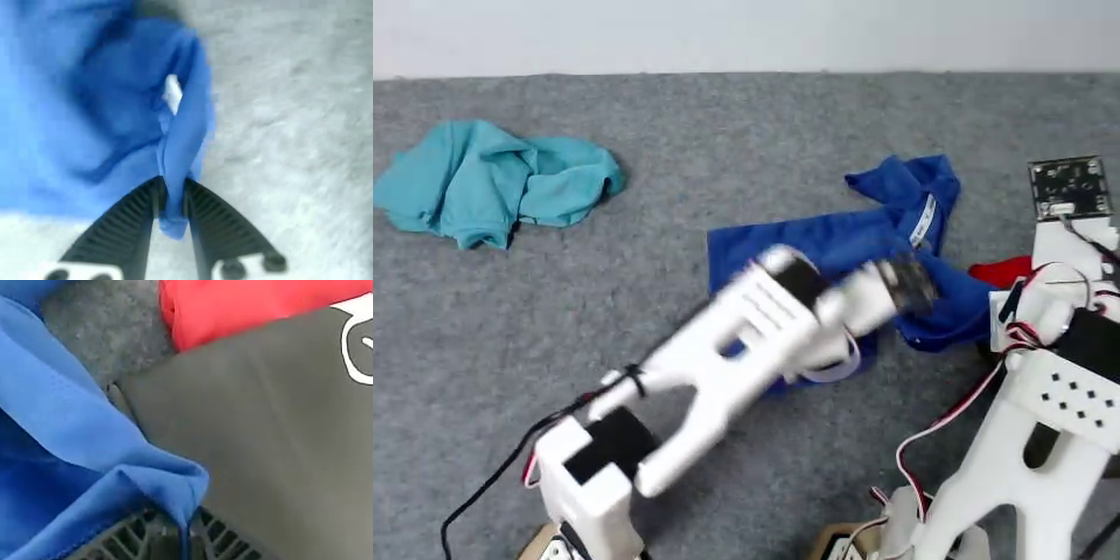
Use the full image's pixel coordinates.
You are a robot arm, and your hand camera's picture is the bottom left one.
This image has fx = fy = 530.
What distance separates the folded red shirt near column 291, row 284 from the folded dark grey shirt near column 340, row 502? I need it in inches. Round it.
4 inches.
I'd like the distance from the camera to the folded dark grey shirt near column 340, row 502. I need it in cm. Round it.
21 centimetres.
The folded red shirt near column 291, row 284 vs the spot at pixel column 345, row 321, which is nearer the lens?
The spot at pixel column 345, row 321.
